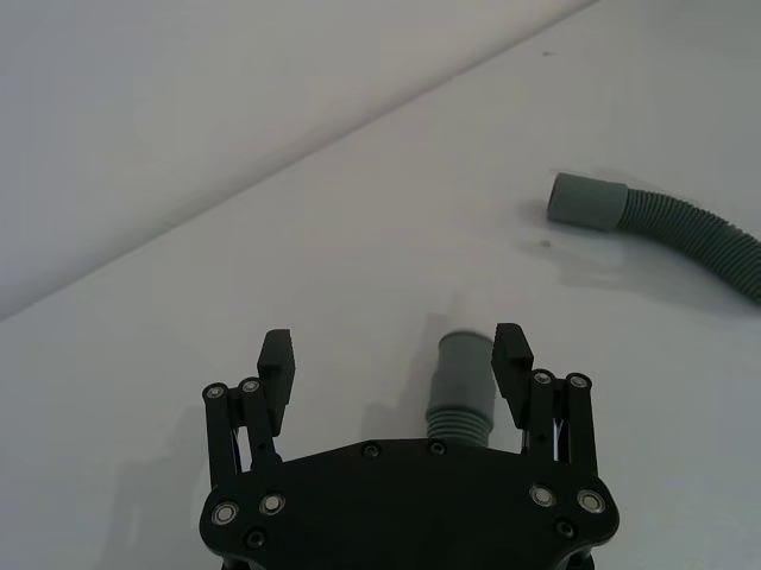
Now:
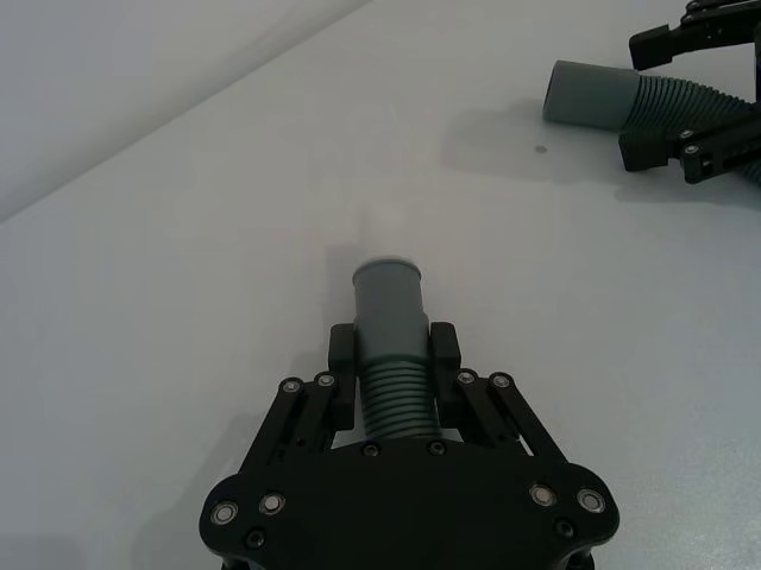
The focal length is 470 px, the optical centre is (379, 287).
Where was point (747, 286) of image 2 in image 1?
[722, 380]
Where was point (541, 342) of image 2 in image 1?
hidden
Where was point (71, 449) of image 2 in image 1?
[143, 482]
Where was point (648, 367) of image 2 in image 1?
[639, 443]
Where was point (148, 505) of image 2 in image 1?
hidden
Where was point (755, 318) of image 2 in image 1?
[729, 408]
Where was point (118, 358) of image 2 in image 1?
[186, 406]
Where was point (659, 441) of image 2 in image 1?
[647, 507]
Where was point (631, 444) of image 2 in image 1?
[624, 508]
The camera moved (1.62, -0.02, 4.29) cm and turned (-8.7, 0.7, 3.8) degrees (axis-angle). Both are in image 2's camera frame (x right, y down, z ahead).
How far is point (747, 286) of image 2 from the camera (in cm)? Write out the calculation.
In image 1: (722, 380)
Lens distortion: small
With the camera's turn undone = (722, 380) rotated by (8.7, -0.7, -3.8) degrees = (711, 285)
Disparity in x = 711 − 747 = -36 px
Pixels from centre = 711 − 379 = 332 px
Depth = (focal length × move right − pixels from centre × move ahead) / disparity = (470 × 1.62 − 332 × 4.29) / (-36) = (761.4 − 1424.28) / (-36) = -662.88 / (-36) = 18.4 cm
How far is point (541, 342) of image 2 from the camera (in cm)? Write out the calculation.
In image 1: hidden, so can't triangulate
Depth ≈ 19.1 cm
